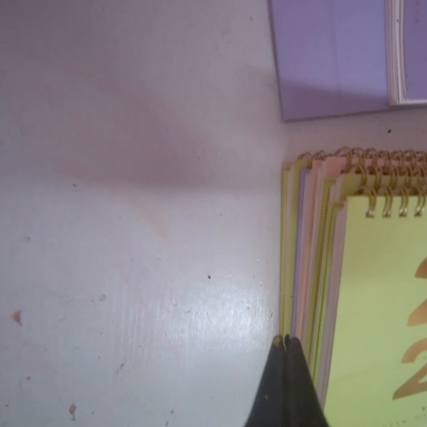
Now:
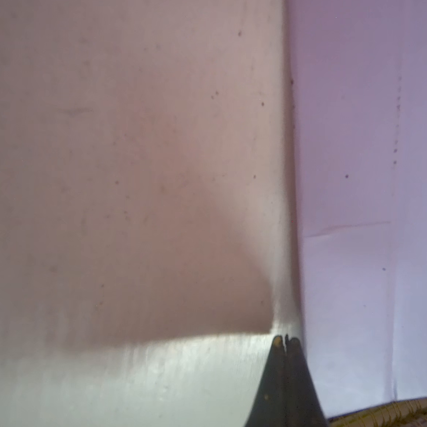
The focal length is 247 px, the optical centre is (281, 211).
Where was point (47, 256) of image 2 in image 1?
out of view
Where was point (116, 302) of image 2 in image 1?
out of view
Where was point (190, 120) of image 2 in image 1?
out of view
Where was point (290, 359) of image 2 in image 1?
on the gripper
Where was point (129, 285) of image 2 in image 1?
out of view
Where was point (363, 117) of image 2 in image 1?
out of view
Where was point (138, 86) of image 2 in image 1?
out of view
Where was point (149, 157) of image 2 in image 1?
out of view
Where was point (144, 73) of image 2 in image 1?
out of view
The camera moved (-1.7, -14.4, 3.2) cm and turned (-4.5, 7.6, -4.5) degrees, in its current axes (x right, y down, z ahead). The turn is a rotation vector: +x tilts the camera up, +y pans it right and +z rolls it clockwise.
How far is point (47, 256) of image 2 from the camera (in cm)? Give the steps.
In image 1: out of view, so can't triangulate
Estimated depth ≈ 6.3 cm
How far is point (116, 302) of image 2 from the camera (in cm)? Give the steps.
In image 1: out of view, so can't triangulate
Estimated depth ≈ 7.3 cm
